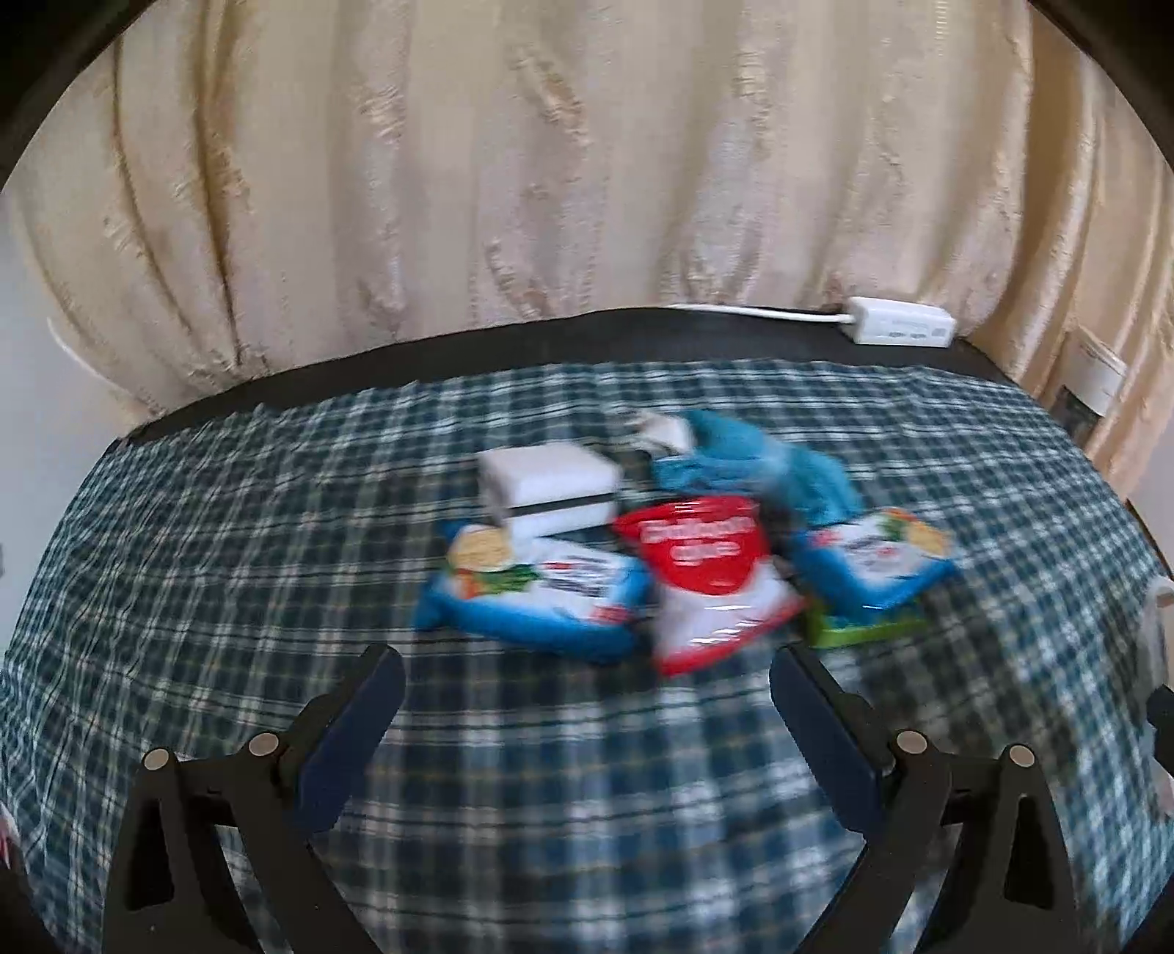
**Grasp planning: width of the blue snack packet?
A) 0.007 metres
B) 0.025 metres
C) 0.047 metres
D) 0.013 metres**
C)

**Is the blue cloth nearer to the camera than the blue snack packet, or the other way round?
A) the blue snack packet
B) the blue cloth**
A)

**What's the camera depth reading for the white block?
A) 0.187 metres
B) 0.398 metres**
A)

